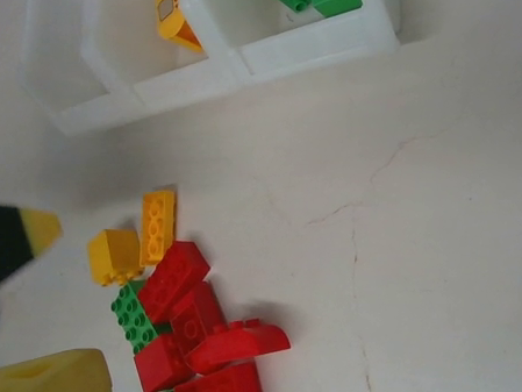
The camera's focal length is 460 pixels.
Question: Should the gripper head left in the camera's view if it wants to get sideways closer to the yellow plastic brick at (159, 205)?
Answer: yes

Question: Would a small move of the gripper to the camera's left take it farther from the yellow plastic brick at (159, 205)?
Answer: no

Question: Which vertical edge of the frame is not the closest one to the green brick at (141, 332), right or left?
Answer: right

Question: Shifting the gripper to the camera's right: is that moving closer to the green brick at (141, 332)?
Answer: no

